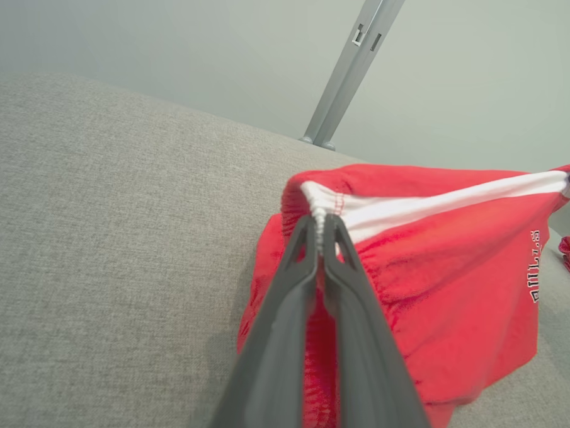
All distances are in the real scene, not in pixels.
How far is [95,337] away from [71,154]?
14.3 centimetres

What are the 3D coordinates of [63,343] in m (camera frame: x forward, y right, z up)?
(0.142, -0.098, -0.058)

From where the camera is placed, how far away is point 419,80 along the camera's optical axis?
68.0cm

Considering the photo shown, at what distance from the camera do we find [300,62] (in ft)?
2.015

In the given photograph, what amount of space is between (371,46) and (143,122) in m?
0.521

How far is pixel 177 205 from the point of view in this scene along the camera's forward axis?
0.225 metres

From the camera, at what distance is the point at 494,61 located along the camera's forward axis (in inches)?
26.42

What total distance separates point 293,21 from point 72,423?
63.2cm

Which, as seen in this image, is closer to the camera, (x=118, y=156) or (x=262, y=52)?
(x=118, y=156)

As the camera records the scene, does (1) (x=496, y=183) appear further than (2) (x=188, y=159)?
No

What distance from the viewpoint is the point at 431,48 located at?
0.634m

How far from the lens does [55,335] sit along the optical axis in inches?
5.64

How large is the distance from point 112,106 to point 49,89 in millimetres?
54

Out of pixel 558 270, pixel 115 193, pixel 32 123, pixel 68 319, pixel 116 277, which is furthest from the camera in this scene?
pixel 558 270

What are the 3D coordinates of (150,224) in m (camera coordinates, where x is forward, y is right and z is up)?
(0.204, -0.085, -0.006)

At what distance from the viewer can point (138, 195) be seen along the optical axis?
0.219 meters

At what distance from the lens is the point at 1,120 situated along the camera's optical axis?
22.9cm

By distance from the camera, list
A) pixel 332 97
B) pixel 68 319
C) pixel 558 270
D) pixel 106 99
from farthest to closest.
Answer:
pixel 332 97, pixel 558 270, pixel 106 99, pixel 68 319

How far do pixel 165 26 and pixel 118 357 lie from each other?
1.885 feet

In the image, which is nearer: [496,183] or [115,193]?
[496,183]

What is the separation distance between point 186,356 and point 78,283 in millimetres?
67

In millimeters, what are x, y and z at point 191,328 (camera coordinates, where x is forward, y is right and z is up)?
(165, -48, -60)

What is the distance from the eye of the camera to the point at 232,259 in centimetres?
20.5
